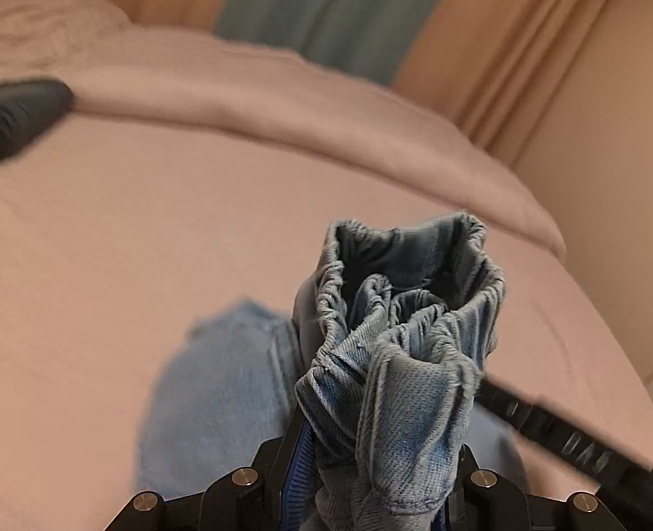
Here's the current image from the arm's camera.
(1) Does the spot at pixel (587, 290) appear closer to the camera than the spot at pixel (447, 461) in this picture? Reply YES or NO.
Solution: NO.
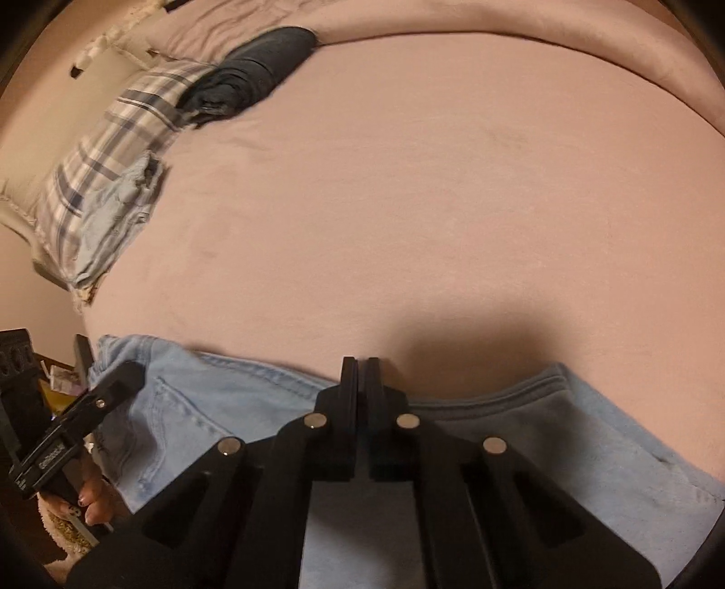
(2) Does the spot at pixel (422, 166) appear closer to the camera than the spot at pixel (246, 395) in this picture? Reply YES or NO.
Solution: NO.
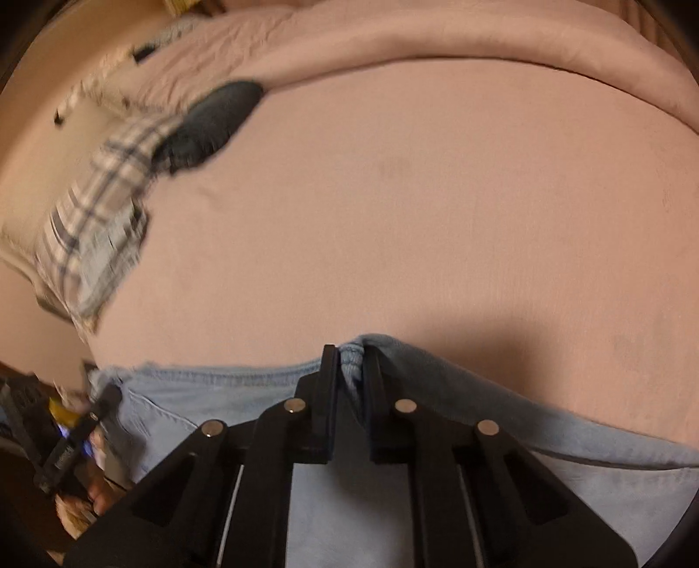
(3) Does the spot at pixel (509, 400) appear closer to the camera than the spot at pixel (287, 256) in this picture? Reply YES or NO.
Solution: YES.
